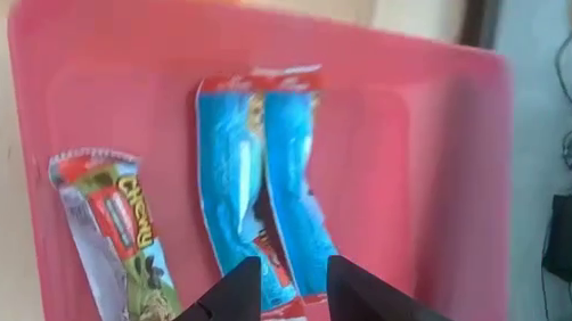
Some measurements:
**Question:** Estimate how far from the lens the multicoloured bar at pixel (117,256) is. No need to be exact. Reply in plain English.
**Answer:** Close to 16 cm.

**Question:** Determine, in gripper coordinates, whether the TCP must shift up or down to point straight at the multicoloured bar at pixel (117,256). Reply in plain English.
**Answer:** Move down.

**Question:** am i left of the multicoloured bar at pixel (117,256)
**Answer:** No.

